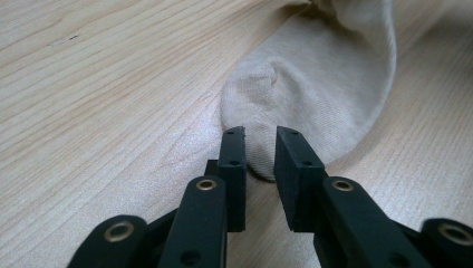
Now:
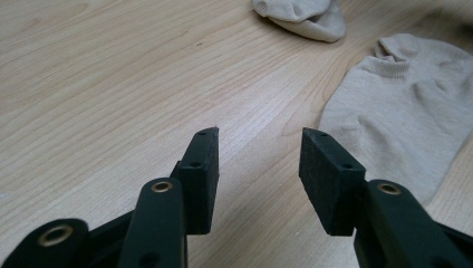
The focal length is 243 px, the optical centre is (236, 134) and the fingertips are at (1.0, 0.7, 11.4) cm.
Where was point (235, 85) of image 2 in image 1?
[111, 93]
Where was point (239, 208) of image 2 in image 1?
out of view
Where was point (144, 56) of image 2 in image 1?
out of view
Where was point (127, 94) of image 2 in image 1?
out of view
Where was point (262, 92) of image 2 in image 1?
[147, 100]
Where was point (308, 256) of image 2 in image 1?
out of view
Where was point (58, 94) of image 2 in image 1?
out of view
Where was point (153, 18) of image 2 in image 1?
[16, 3]
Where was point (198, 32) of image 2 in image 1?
[75, 21]
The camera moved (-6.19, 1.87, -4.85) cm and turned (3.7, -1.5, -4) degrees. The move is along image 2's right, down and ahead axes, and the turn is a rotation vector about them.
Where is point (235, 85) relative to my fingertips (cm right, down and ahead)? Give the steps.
Same point in image 1: (111, 93)
Lens distortion: small
Without the rotation = (111, 93) rotated by (-3.7, 1.5, 4) degrees = (123, 101)
Parallax in x = 123 - 235 = -112 px
Pixels from centre = 123 - 236 = -113 px
Depth = (focal length * move right - pixels from centre * move ahead) / parallax = (243 * (-6.19) - (-113) * (-4.85)) / (-112) = (-1504.17 - 548.05) / (-112) = -2052.22 / (-112) = 18.3 cm
Right of the camera = (x - centre x) * depth / focal length = (235 - 236) * 18.3 / 243 = -0.1 cm
Down from the camera = (y - centre y) * depth / focal length = (85 - 134) * 18.3 / 243 = -3.7 cm
From the fingertips = (right, down, depth) - fingertips = (-0.1, -3.7, 18.3) - (1.0, 0.7, 11.4) = (-1.1, -4.4, 6.9) cm
Between the fingers? no
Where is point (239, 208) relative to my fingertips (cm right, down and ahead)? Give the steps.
Same point in image 1: out of view, so can't triangulate
Depth by eye: about 13.3 cm
Right of the camera = (x - centre x) * depth / focal length = (239 - 236) * 13.3 / 243 = 0.2 cm
Down from the camera = (y - centre y) * depth / focal length = (208 - 134) * 13.3 / 243 = 4.1 cm
From the fingertips = (right, down, depth) - fingertips = (0.2, 4.1, 13.3) - (1.0, 0.7, 11.4) = (-0.8, 3.4, 1.9) cm
Between the fingers? no
